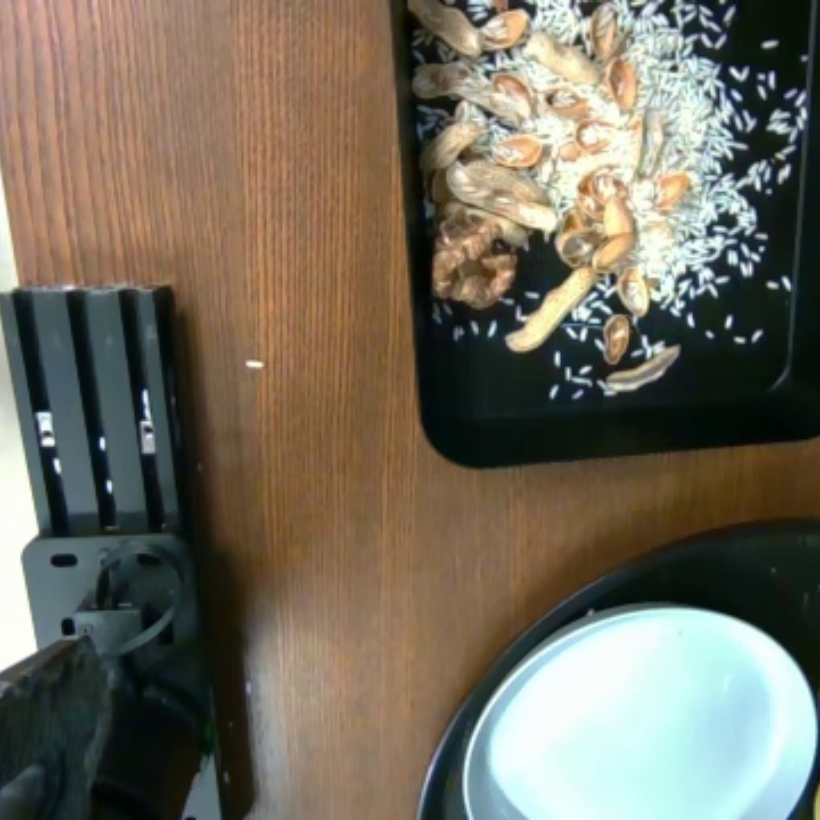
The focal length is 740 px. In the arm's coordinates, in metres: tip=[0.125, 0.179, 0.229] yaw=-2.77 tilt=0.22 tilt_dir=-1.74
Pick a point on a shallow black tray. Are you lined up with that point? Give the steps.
Shallow black tray: pixel (750, 395)
Spot straight below the gripper: (406, 347)
Error right in the picture ≈ 0.160 m
Error up in the picture ≈ -0.024 m
Picture right, in the arm's axes = (cos(yaw), sin(yaw)) = (cos(-2.77), sin(-2.77)) = (-0.932, -0.363)
Picture up, in the arm's axes = (-sin(yaw), cos(yaw)) = (0.363, -0.932)
Move = error right × picture right + error up × picture up = 0.160 × (-0.932, -0.363) + (-0.024) × (0.363, -0.932) = (-0.158, -0.036) m
Target = tip + move = (0.125, 0.179) + (-0.158, -0.036) = (-0.033, 0.143) m
Length of the move = √((-0.158)² + (-0.036)²) = 0.162 m
Lined up (within 0.02 m)? 0.162 ≥ 0.02, so no
